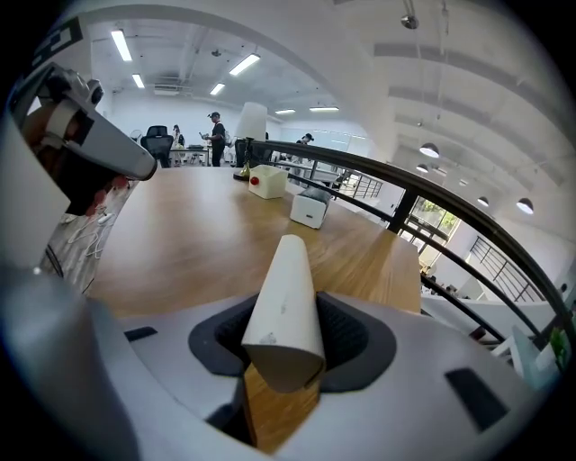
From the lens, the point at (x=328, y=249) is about 290 mm away.
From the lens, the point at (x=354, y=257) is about 283 mm away.
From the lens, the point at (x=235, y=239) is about 252 mm away.
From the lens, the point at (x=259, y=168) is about 498 mm away.
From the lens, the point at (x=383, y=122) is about 3160 mm away.
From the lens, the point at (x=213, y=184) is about 517 mm away.
